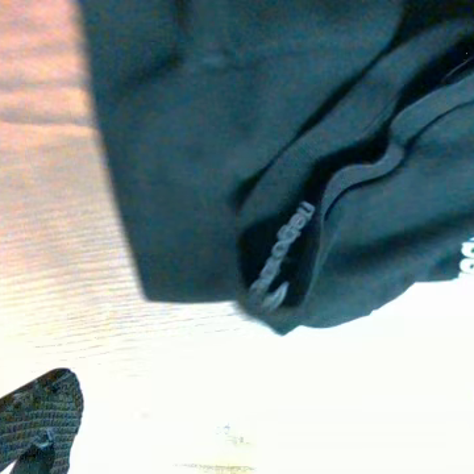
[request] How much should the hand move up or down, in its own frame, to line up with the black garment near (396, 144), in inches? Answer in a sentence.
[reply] For the arm to point straight at the black garment near (396, 144), its up/down shift in gripper coordinates is 0.8 in up.
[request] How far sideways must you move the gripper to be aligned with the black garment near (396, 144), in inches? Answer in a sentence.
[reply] Seen from the wrist camera, the black garment near (396, 144) is offset from the fingertips by 2.3 in right.
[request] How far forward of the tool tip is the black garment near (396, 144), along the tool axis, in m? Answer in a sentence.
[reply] The along-axis distance from the fingertips to the black garment near (396, 144) works out to 0.138 m.
